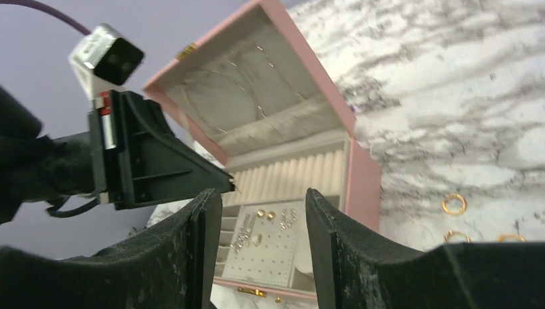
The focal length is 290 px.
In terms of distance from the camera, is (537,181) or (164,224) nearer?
(164,224)

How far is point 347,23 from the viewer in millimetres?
587

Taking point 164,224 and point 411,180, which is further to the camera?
point 411,180

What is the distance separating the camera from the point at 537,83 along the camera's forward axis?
300 mm

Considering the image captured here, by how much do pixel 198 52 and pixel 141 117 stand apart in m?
0.111

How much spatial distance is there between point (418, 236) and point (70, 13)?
2.628 feet

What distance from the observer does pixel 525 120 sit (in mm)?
290

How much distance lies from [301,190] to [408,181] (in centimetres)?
12.6

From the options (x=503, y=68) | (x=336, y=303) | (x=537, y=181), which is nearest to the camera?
(x=336, y=303)

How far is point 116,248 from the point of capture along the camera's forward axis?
0.075 m

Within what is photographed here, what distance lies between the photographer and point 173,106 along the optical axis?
417 mm

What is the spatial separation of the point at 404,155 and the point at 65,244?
774 millimetres

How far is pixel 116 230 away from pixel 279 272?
2.065ft

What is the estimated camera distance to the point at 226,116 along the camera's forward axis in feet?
1.343

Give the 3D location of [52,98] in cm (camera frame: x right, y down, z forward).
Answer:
(-49.0, -12.4, 64.2)

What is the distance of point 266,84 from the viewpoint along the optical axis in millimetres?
334

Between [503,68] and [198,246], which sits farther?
[503,68]

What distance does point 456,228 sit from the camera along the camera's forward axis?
283 mm

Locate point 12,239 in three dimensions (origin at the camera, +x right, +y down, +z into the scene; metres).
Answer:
(-0.572, 0.187, 0.630)

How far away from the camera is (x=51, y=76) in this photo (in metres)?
0.635

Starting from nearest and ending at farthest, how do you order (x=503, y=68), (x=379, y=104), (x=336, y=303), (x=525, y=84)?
(x=336, y=303)
(x=525, y=84)
(x=503, y=68)
(x=379, y=104)

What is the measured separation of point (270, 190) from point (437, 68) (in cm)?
27.9

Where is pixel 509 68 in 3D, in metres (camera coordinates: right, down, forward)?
(0.269, -0.097, 0.326)
